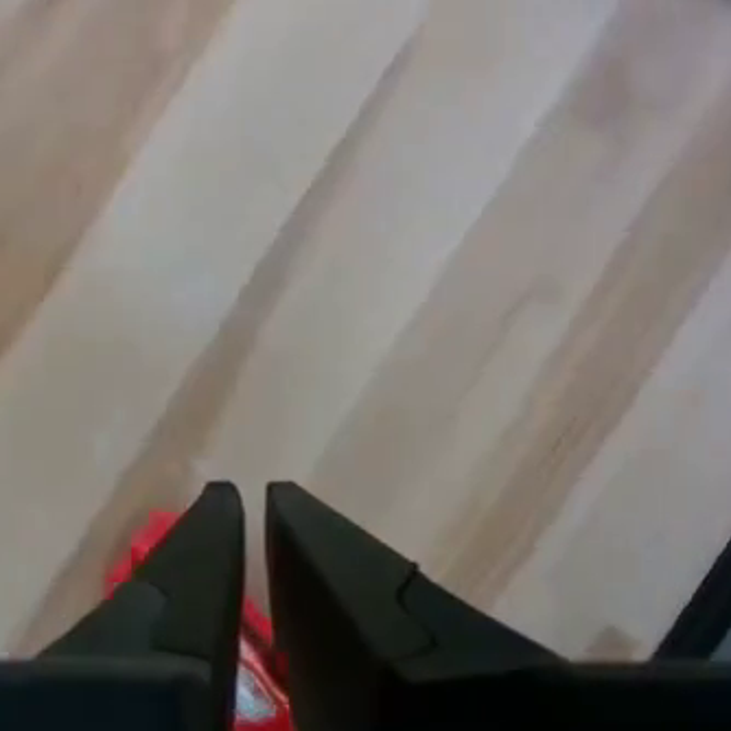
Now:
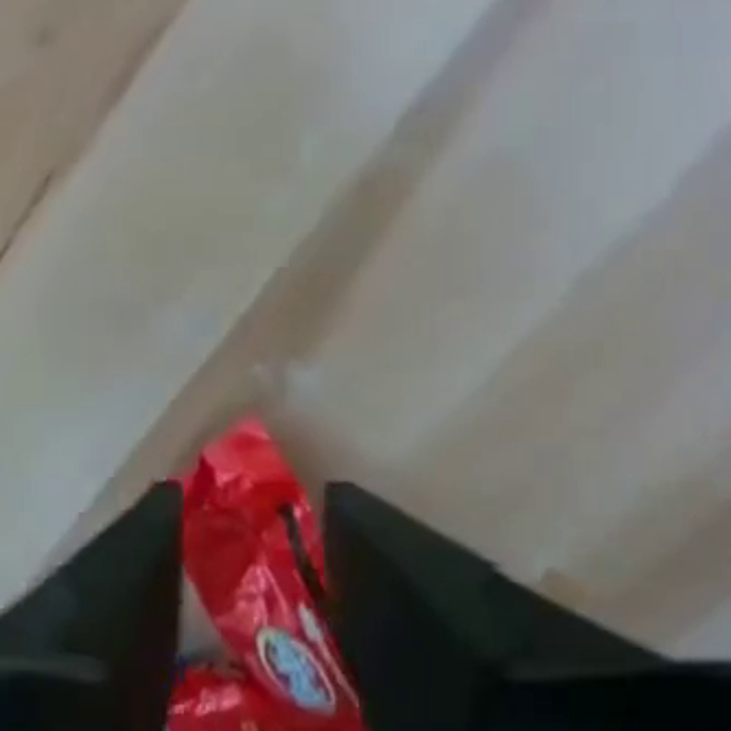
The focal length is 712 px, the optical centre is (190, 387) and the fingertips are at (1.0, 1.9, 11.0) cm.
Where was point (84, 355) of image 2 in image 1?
[33, 472]
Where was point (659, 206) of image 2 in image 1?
[408, 327]
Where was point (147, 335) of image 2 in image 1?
[83, 450]
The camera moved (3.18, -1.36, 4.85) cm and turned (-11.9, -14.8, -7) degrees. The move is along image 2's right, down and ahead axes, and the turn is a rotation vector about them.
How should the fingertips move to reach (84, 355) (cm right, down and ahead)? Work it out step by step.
In image 1: (33, 472)
Lens distortion: small
Corrected for the turn = (33, 472) rotated by (11.9, 14.8, 7) degrees = (220, 315)
Disparity in x = 220 − 84 = 136 px
Pixels from centre = 220 − 190 = 30 px
Depth = (focal length × move right − pixels from centre × move ahead) ÷ disparity = (712 × 3.18 − 30 × 4.85) ÷ 136 = (2264.16 − 145.5) ÷ 136 = 2118.66 ÷ 136 = 15.6 cm
Right of the camera = (x − centre x) × depth ÷ focal length = (84 − 190) × 15.6 ÷ 712 = -2.3 cm
Down from the camera = (y − centre y) × depth ÷ focal length = (355 − 387) × 15.6 ÷ 712 = -0.7 cm
Offset = (right, down, depth) − fingertips = (-2.3, -0.7, 15.6) − (1.0, 1.9, 11.0) = (-3.3, -2.6, 4.6) cm
Would closing now pinch that exact spot? no
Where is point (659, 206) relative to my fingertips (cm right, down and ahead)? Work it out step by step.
In image 1: (408, 327)
Lens distortion: small
Corrected for the turn = (408, 327) rotated by (11.9, 14.8, 7) degrees = (663, 199)
Disparity in y = 199 − 206 = -7 px, too small to triangulate
Depth by eye ≈ 13.1 cm
Right of the camera ≈ 8.8 cm
Down from the camera ≈ -3.4 cm
Offset = (right, down, depth) − fingertips = (8.8, -3.4, 13.1) − (1.0, 1.9, 11.0) = (7.8, -5.3, 2.1) cm
Would closing now pinch that exact spot? no
